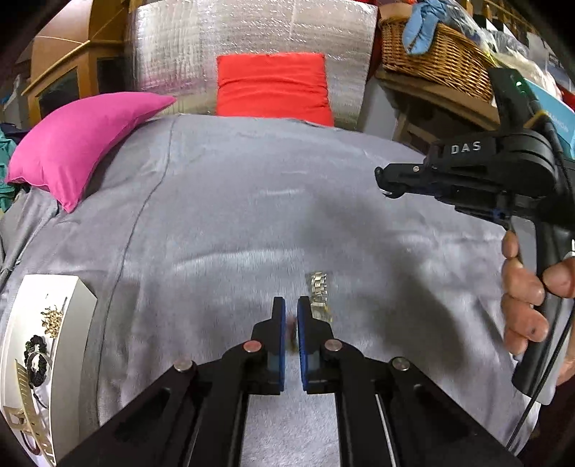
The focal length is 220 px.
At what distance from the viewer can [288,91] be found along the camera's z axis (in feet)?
1.990

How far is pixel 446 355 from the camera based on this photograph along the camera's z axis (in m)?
0.151

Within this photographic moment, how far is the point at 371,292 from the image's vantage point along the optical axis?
0.201 metres

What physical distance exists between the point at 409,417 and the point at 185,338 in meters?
0.175

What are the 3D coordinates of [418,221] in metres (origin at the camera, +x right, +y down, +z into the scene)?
(0.198, -0.038, 0.291)

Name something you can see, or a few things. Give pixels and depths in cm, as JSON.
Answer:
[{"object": "metal watch", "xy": [318, 296], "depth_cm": 19.7}]

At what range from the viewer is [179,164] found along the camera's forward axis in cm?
39.1

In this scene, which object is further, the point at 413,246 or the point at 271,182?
the point at 271,182

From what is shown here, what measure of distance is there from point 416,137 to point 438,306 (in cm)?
99.0

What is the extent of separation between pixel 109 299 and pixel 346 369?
0.239m

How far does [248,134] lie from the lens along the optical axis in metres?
0.503

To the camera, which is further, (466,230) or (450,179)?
(466,230)

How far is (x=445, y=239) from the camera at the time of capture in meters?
0.274

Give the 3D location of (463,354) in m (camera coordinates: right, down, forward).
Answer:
(0.176, 0.108, 0.149)

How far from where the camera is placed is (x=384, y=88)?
2.470 ft

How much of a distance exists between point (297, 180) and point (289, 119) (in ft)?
1.246

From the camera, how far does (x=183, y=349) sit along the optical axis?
15.5cm

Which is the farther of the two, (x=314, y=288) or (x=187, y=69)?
(x=187, y=69)
